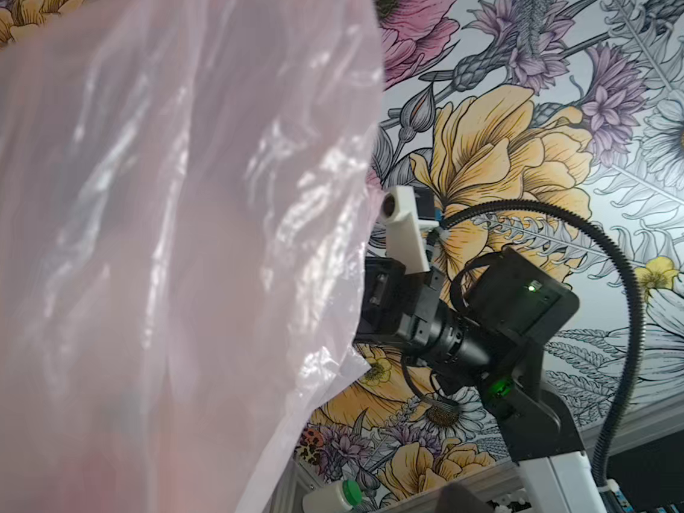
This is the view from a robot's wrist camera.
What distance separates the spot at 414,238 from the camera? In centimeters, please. Estimated at 40.3 centimeters.
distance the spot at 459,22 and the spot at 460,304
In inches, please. Estimated: 15.4 inches.
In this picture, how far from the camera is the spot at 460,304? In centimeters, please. Looks like 42.6 centimeters.
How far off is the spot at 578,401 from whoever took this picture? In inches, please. It's roughly 31.1 inches from the lens.
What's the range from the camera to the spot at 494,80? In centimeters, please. 64.3 centimeters from the camera.
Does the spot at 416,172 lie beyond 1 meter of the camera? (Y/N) N
